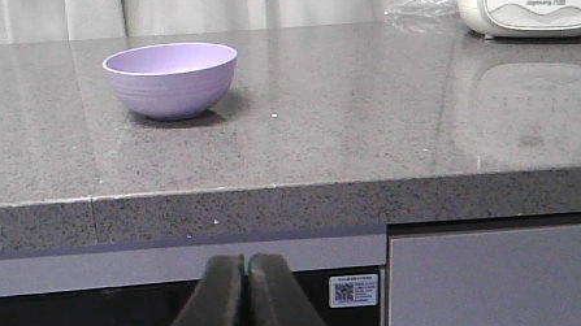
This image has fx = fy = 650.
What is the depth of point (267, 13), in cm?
108.2
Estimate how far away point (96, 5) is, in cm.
105.5
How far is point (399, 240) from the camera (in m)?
0.520
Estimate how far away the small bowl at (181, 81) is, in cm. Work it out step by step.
Real span ≈ 11.2 cm
Opposite edges: (112, 81), (230, 81)
Apparent span = 230 - 112 = 118 px
Depth = focal length · real span / apparent span = 650 · 11.2 / 118 = 61.7 cm
